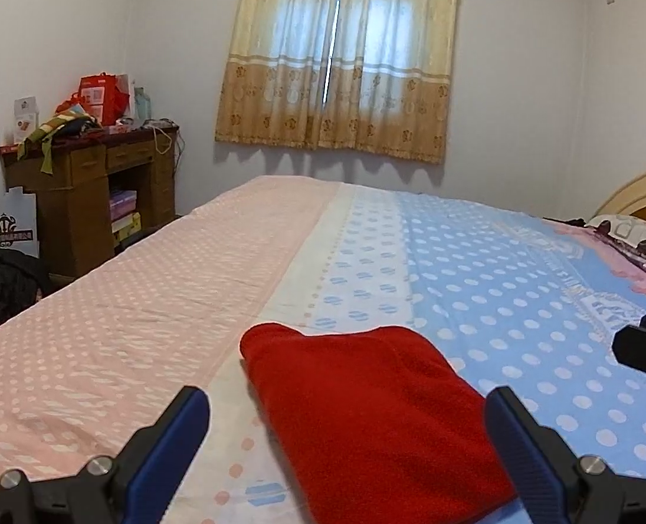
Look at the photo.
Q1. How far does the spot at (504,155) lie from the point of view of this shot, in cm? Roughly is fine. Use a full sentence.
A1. In camera coordinates, the spot at (504,155) has a depth of 212 cm.

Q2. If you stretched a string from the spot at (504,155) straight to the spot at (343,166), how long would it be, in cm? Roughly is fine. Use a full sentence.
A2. The actual distance between the spot at (504,155) and the spot at (343,166) is close to 108 cm.

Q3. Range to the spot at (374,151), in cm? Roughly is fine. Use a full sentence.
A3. From where the picture was taken, the spot at (374,151) is about 220 cm away.

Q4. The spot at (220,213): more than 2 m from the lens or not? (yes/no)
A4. no

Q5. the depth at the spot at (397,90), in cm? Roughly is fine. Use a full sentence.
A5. The spot at (397,90) has a depth from the camera of 206 cm.

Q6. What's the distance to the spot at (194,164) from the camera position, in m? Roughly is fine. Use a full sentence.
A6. The distance between the lens and the spot at (194,164) is 2.43 m.

